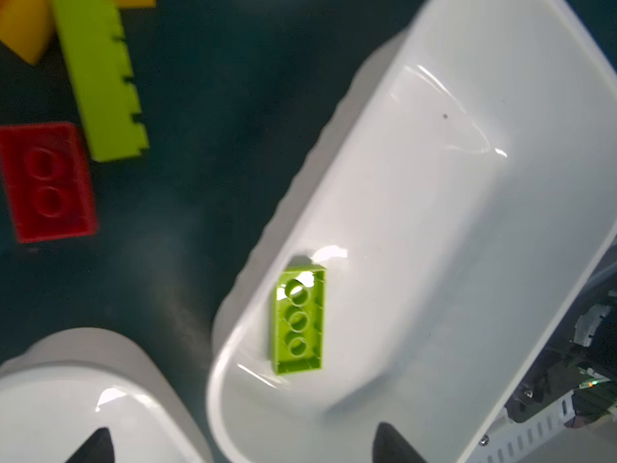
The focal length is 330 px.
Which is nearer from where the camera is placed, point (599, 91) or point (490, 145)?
point (599, 91)

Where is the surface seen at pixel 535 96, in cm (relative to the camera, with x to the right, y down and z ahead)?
(11.3, -6.5, 20.4)

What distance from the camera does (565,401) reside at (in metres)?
0.348

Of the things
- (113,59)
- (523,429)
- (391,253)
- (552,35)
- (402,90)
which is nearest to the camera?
(113,59)

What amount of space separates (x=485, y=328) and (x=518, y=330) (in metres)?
0.017

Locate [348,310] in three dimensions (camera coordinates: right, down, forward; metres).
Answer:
(0.024, 0.050, 0.232)

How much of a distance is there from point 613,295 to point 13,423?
44.9 centimetres

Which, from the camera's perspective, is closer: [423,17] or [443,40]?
[423,17]

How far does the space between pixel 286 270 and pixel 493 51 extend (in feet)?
0.470

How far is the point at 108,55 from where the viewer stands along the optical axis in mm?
127

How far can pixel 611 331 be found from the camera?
0.315m

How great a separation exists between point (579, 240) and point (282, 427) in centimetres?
19.8

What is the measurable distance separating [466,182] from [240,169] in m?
0.153

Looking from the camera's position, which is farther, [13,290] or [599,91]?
[599,91]

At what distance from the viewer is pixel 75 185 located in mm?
140

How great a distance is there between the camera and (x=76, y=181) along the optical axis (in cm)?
13.9

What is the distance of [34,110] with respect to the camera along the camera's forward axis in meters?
0.141

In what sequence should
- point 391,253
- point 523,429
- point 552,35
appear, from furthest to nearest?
point 523,429, point 391,253, point 552,35

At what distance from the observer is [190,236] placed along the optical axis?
18.3cm

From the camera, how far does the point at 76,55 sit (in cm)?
12.2

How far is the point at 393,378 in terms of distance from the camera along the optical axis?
24.6 centimetres

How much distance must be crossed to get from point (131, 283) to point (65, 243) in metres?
0.040

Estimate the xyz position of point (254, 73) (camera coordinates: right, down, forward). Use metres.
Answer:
(-0.031, -0.080, 0.182)
